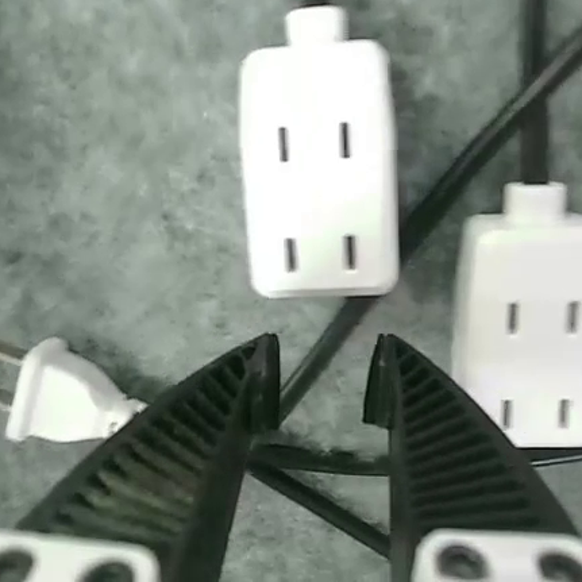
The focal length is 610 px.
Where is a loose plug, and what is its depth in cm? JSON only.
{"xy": [49, 386], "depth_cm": 16.1}
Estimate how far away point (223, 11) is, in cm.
14.0
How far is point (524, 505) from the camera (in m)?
0.09
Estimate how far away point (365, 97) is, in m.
0.13
